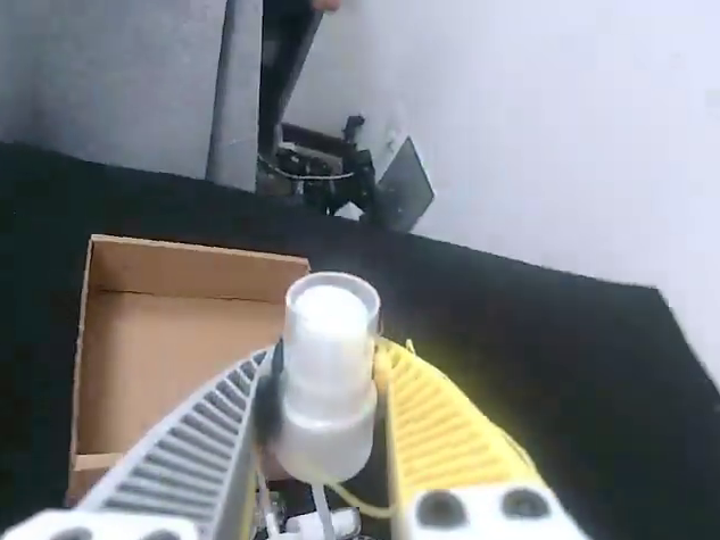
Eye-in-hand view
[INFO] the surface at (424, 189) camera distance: 134.1cm.
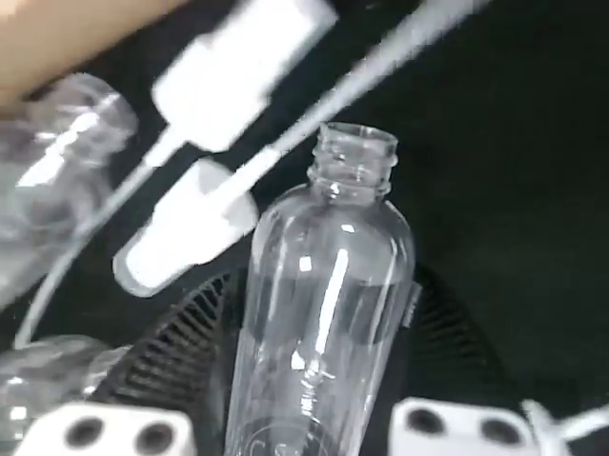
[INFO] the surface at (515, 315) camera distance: 13.6cm.
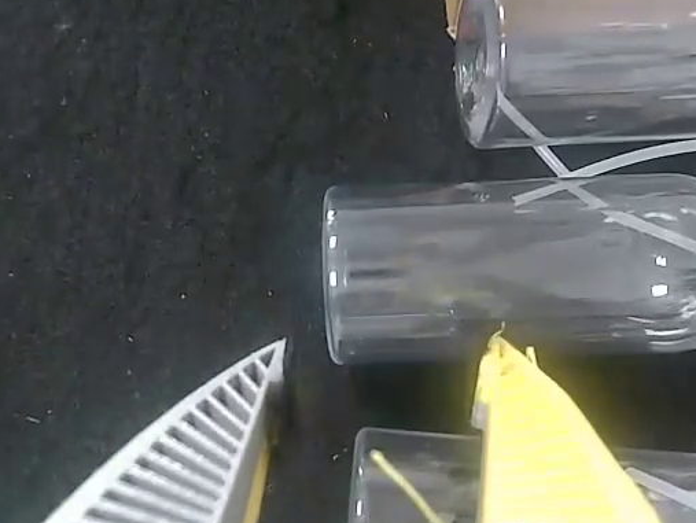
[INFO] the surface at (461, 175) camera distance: 18.3cm.
